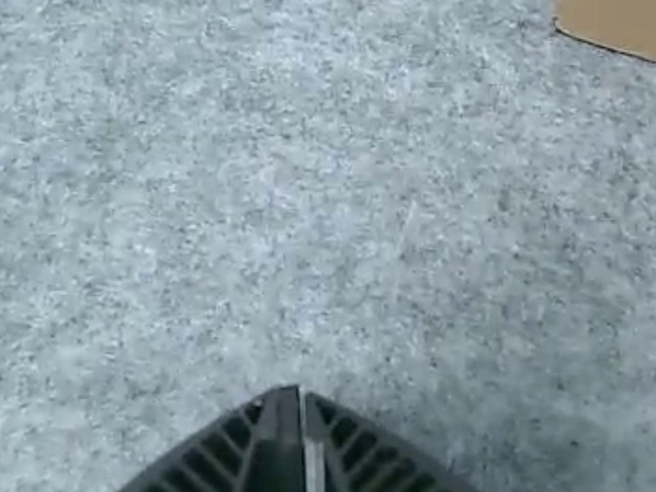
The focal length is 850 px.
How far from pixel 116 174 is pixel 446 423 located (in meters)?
0.090

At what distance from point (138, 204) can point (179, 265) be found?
17 mm

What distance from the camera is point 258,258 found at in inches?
7.31

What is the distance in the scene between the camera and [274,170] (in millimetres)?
196

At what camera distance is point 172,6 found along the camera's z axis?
21.2 cm

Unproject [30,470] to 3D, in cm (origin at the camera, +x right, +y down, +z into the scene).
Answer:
(-5.6, 4.2, 16.0)

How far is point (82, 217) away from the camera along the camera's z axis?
184 mm

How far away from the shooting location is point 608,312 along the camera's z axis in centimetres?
19.1

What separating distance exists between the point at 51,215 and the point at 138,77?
0.041 m

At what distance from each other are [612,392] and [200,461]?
10.5 centimetres

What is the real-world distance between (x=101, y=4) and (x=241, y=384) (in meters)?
0.102

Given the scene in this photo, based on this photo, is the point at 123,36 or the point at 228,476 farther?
the point at 123,36

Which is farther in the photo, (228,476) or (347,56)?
(347,56)

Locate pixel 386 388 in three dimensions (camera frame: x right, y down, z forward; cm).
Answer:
(1.2, 3.0, 17.7)

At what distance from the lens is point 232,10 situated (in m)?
0.215

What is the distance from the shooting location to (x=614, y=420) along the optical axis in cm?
18.0

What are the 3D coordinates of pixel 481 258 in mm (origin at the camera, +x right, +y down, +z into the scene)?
(35, 3, 193)

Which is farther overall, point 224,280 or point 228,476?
point 224,280

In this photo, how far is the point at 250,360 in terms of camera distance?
17.5 centimetres

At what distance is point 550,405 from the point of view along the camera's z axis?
0.180 metres

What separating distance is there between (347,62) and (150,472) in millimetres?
131
